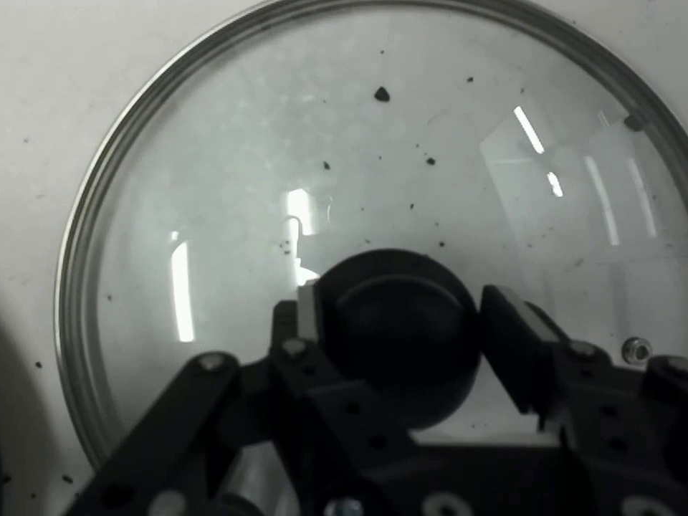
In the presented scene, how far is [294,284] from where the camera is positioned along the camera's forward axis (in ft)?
0.679

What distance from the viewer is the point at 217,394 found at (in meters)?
0.103

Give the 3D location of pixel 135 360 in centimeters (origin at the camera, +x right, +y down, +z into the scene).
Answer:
(-8.7, 4.3, 21.4)

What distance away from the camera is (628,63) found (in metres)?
0.195

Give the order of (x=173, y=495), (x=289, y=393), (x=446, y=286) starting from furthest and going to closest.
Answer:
1. (x=446, y=286)
2. (x=289, y=393)
3. (x=173, y=495)

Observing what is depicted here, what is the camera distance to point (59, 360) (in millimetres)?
198

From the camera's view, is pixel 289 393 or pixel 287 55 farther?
pixel 287 55

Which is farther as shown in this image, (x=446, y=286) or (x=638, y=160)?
(x=638, y=160)

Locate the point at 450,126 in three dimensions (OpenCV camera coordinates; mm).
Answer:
(39, -49, 200)

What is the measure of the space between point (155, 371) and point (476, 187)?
148mm

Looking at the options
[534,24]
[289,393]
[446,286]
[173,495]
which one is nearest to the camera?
[173,495]

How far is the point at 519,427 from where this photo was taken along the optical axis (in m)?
0.205

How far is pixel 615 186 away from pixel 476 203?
0.160 feet

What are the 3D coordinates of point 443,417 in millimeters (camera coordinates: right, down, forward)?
(30, 48, 162)

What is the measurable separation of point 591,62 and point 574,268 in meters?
0.074

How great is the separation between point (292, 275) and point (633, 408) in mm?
130

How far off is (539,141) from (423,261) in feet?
0.232

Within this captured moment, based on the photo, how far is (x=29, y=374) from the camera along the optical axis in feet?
0.712

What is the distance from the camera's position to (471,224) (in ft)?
0.661

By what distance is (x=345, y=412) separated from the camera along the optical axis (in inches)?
3.76

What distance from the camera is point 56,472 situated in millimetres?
220

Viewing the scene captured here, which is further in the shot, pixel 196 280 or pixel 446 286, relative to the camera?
pixel 196 280
